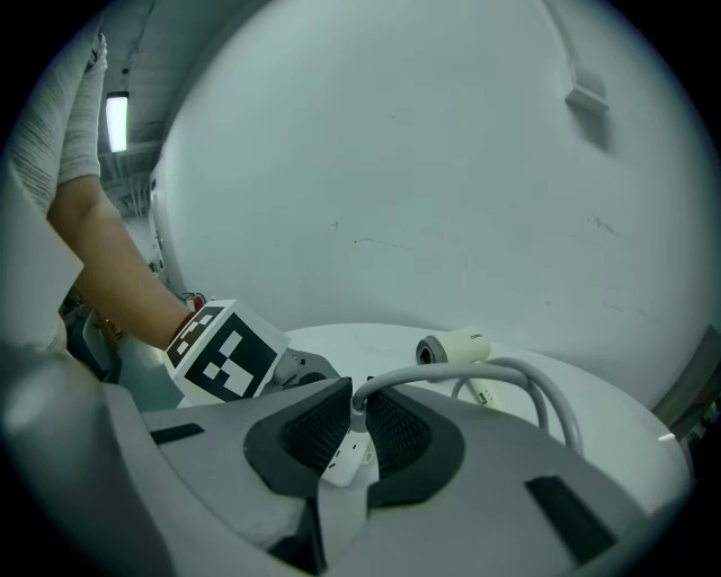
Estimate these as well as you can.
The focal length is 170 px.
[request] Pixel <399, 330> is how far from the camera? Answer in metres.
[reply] The depth is 0.385 metres.
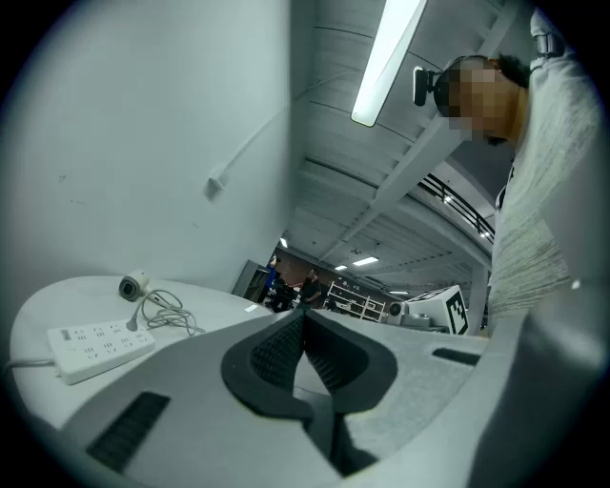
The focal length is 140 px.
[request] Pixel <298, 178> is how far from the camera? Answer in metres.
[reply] The depth is 2.075 metres.
